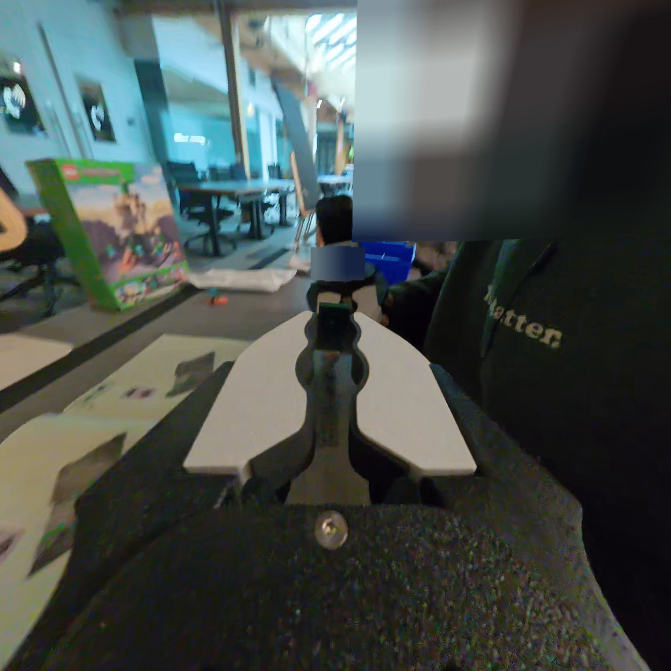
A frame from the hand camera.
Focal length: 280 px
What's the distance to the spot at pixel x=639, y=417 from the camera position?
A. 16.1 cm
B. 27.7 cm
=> A
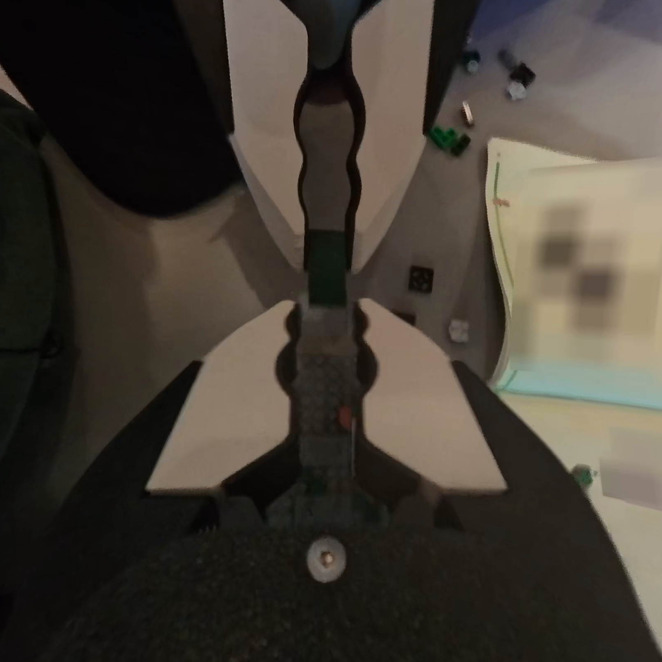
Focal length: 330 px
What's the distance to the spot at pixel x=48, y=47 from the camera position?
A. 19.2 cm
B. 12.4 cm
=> A
